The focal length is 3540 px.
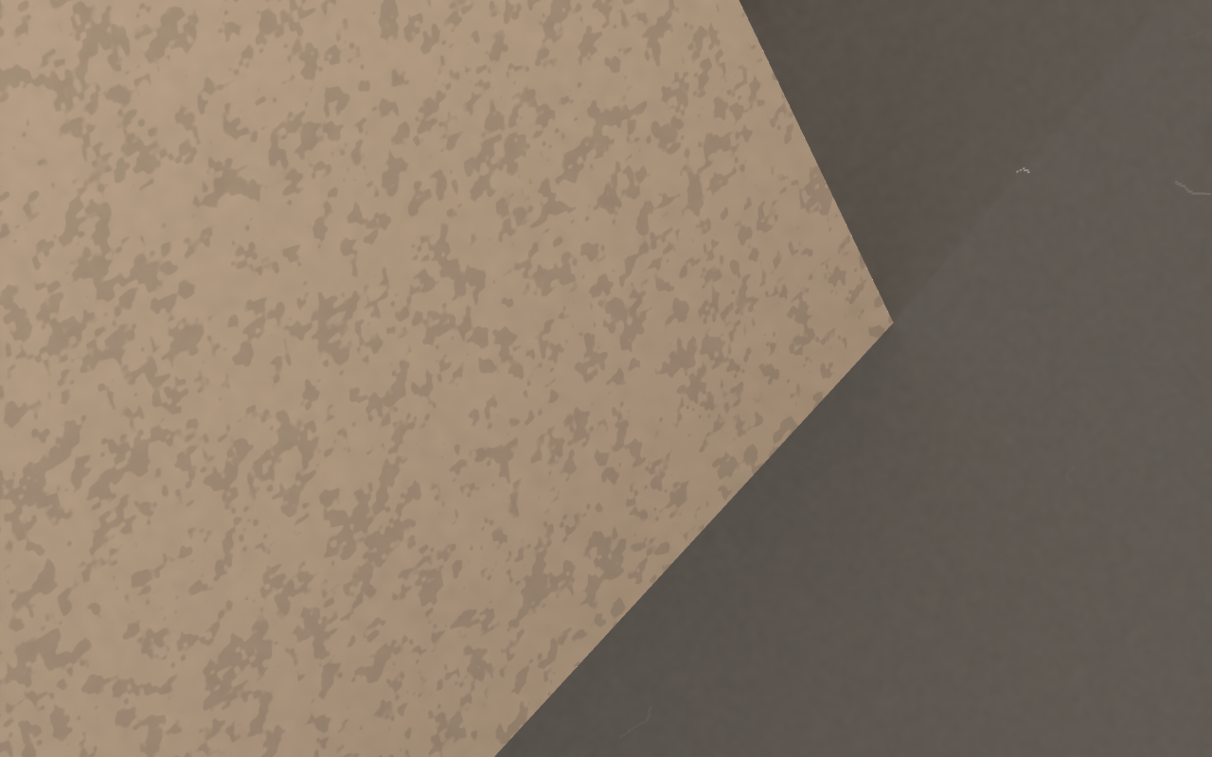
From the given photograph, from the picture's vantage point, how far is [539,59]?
470mm

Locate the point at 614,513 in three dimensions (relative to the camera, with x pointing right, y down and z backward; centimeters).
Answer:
(0.1, 1.9, -50.3)

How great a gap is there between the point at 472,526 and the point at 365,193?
0.178 ft

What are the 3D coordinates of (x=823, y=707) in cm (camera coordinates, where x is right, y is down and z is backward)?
(3.0, 4.5, -48.3)

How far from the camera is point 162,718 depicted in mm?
458

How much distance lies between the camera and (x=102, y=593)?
44.6cm

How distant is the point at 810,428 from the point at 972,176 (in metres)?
0.054

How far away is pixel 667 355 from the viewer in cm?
50.2

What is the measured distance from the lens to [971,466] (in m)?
0.504

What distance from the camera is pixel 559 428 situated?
491 millimetres

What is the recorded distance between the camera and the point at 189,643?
457 millimetres

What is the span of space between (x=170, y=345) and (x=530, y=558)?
0.244ft

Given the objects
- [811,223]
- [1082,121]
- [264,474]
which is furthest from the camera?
[1082,121]

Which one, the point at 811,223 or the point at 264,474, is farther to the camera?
the point at 811,223

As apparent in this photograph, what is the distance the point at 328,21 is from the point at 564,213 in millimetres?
52

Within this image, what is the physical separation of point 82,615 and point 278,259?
51 mm

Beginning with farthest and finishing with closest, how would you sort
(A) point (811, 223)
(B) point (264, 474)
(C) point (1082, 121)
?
1. (C) point (1082, 121)
2. (A) point (811, 223)
3. (B) point (264, 474)

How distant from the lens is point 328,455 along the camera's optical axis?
46.4cm

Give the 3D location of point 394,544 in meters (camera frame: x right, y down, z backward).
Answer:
(-0.028, 0.022, -0.477)

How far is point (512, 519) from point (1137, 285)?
10.0 centimetres

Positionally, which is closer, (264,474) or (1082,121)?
(264,474)

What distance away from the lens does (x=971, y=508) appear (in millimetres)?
498
